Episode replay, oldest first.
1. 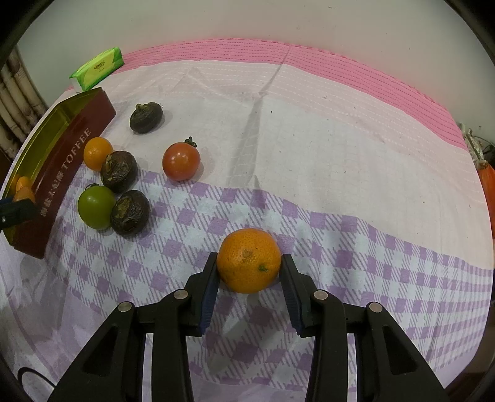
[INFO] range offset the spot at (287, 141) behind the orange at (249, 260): 7.3 centimetres
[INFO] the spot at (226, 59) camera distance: 25.6 centimetres
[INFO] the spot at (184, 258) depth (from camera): 12.8 centimetres
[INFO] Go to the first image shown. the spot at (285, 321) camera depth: 11.1 centimetres
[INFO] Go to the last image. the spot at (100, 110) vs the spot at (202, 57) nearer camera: The spot at (100, 110)
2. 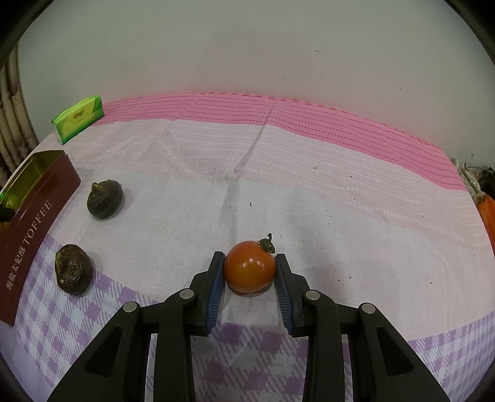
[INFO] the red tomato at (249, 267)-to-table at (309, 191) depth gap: 7.3 centimetres
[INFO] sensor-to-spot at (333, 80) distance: 29.2 centimetres
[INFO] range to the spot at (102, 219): 14.5 centimetres
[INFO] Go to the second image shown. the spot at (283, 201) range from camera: 16.4 centimetres
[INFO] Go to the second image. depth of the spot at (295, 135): 24.4 centimetres
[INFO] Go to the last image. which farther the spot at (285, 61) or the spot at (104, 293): The spot at (285, 61)
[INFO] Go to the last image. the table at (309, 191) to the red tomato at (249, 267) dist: 10.5 centimetres
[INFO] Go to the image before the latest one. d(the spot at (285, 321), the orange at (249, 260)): 5.6 centimetres
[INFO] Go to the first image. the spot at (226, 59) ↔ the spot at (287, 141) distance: 22.8 centimetres
